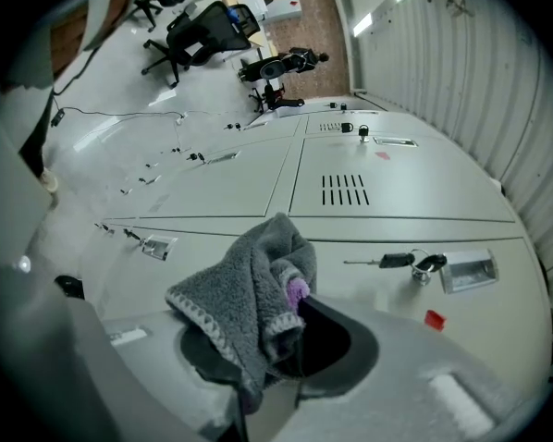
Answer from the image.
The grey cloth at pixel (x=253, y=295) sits 3.0 inches from the camera.
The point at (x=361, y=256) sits 4.7 inches from the camera.
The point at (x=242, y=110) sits 93.9 inches from the camera.
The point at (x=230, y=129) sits 23.1 inches from the camera.
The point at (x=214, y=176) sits 12.4 inches from the camera.
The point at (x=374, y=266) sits 4.3 inches from the camera.
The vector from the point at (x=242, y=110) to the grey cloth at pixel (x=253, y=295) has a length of 131.3 inches.
